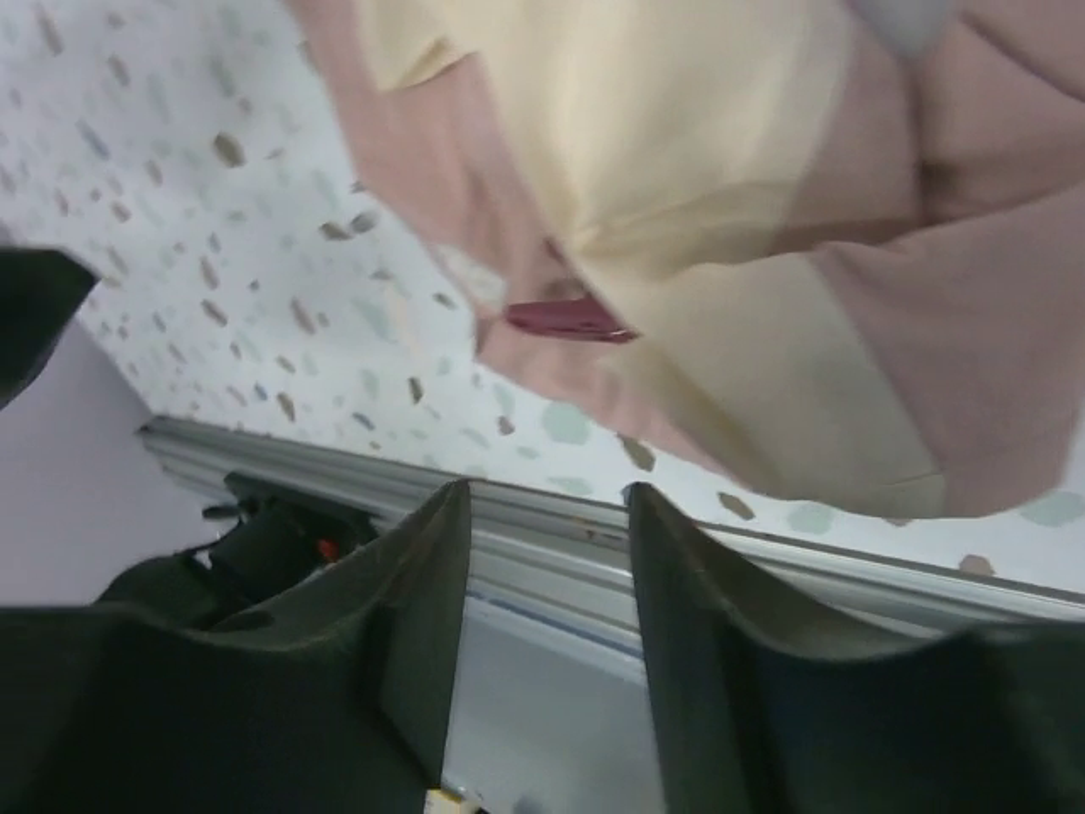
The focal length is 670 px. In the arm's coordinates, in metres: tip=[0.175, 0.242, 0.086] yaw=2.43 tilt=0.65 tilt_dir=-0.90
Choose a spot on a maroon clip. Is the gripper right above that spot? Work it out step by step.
Maroon clip: at (582, 321)
Where the gripper would land: (700, 342)
Gap right in the picture: about -0.019 m
Gap up in the picture: about 0.018 m
Picture right, in the arm's axes = (cos(yaw), sin(yaw)) = (cos(2.43), sin(2.43)) = (-0.757, 0.653)
Picture up, in the arm's axes = (-sin(yaw), cos(yaw)) = (-0.653, -0.757)
Move = gap right * picture right + gap up * picture up = -0.019 * (-0.757, 0.653) + 0.018 * (-0.653, -0.757) = (0.003, -0.026) m
Goal = tip + move = (0.175, 0.242) + (0.003, -0.026) = (0.178, 0.216) m
Distance to move = sqrt(0.003^2 + (-0.026)^2) = 0.026 m
Lined up (within 0.02 m)? 0.026 >= 0.02, so no
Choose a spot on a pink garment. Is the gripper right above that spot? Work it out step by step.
Pink garment: at (924, 151)
Where the gripper would land: (700, 342)
Gap right in the picture: about 0.039 m
Gap up in the picture: about 0.064 m
Picture right, in the arm's axes = (cos(yaw), sin(yaw)) = (cos(2.43), sin(2.43)) = (-0.757, 0.653)
Picture up, in the arm's axes = (-sin(yaw), cos(yaw)) = (-0.653, -0.757)
Move = gap right * picture right + gap up * picture up = 0.039 * (-0.757, 0.653) + 0.064 * (-0.653, -0.757) = (-0.071, -0.023) m
Goal = tip + move = (0.175, 0.242) + (-0.071, -0.023) = (0.104, 0.219) m
Distance to move = sqrt((-0.071)^2 + (-0.023)^2) = 0.075 m
Lined up (within 0.02 m)? 0.075 >= 0.02, so no
